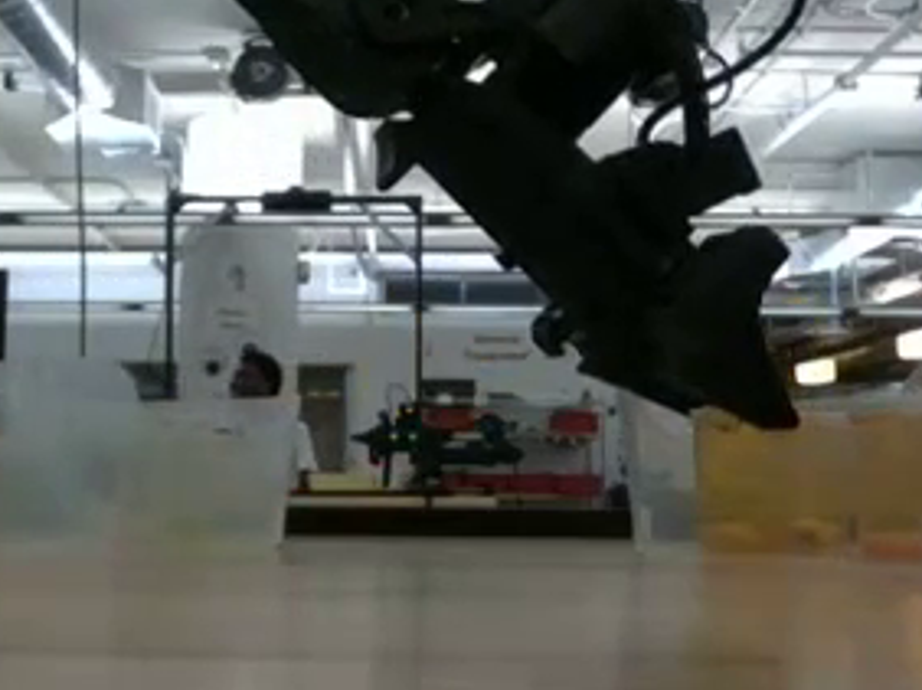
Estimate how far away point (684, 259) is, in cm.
42.5
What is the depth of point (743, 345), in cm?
45.9
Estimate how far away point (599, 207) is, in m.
0.46
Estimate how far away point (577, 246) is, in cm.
46.3
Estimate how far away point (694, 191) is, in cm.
47.4
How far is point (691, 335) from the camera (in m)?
0.40
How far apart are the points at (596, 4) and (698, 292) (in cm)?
15.0
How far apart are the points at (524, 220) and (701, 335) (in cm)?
9.9
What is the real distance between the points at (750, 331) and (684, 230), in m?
0.05
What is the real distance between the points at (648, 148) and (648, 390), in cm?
12.0
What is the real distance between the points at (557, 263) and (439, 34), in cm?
11.0
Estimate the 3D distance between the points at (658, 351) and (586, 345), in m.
0.11
